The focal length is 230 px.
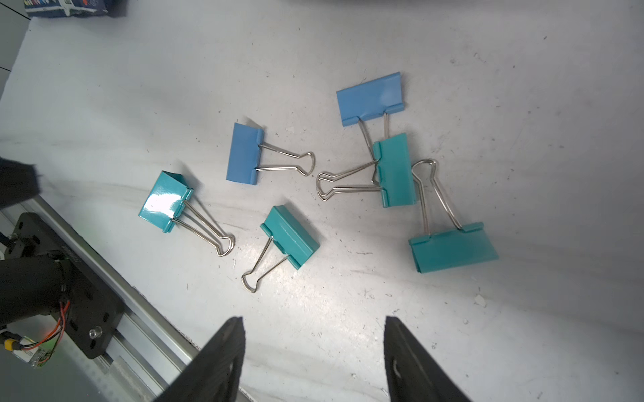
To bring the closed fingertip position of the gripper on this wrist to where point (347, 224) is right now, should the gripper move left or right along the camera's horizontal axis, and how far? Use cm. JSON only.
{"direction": "right", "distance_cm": 2.9}

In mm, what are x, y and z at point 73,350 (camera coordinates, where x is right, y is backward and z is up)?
(-284, -266, -165)

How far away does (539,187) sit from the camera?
16.3 cm

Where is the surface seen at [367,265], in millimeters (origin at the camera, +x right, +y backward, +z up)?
(45, -190, -50)

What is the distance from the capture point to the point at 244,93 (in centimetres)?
22.8

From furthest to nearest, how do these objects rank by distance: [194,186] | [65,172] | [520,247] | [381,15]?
[65,172]
[194,186]
[381,15]
[520,247]

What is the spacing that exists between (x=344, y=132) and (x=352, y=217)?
0.232ft

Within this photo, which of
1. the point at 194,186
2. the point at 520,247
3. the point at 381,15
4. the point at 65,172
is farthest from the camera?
the point at 65,172

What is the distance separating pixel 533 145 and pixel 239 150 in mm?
236

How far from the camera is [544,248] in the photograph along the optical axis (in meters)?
0.161

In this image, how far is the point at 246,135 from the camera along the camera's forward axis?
210 millimetres

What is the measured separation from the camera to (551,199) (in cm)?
16.1

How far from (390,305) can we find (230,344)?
5.64 inches

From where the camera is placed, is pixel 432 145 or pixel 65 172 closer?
pixel 432 145

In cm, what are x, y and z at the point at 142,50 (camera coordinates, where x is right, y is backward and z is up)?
(-20.1, -26.5, 16.6)

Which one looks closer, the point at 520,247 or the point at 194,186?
the point at 520,247

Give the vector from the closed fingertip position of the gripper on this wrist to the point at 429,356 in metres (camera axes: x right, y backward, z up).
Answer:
(0.036, 0.023, 0.004)

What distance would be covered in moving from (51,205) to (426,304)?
44.9 cm

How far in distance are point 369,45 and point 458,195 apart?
0.141m

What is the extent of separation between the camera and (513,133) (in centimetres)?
16.9

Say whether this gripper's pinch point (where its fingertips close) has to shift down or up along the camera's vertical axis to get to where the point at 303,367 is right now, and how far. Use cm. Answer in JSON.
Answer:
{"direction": "down", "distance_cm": 8.6}

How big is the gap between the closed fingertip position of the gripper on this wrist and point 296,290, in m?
0.113

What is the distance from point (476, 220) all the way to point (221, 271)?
22.8 centimetres

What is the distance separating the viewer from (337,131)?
0.202 meters

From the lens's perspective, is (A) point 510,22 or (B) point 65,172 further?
(B) point 65,172

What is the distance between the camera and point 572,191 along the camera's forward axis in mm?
158

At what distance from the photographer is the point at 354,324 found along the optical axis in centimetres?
19.0
